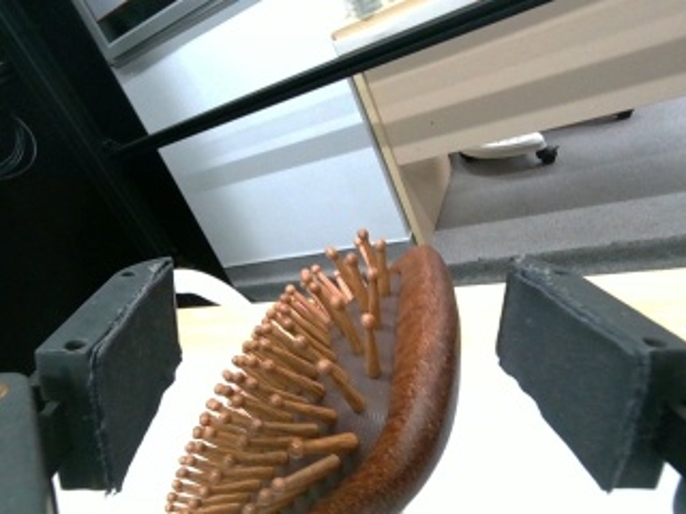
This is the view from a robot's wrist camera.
Prompt: The hairbrush seen at column 350, row 395 vs the surface at column 584, row 489, which is nearer the lens?
Response: The hairbrush seen at column 350, row 395

Prompt: Guess how far the surface at column 356, row 412 is from the lens. Write numbers in words.
Response: Nine centimetres

Prompt: If I'm looking through this camera, how far away is the surface at column 414, row 420? Write numbers in words.
Response: Nine centimetres

Prompt: Which one is more distant from the lens: the surface at column 43, row 99 or the surface at column 148, row 97?
Response: The surface at column 148, row 97

Prompt: What's the distance to the surface at column 646, row 82 from the camera position? Write numbers in words.
Response: One hundred eleven centimetres

Prompt: Tell me the distance from the viewpoint to the surface at column 316, row 43. Write numbers in words.
Response: One hundred twenty-two centimetres

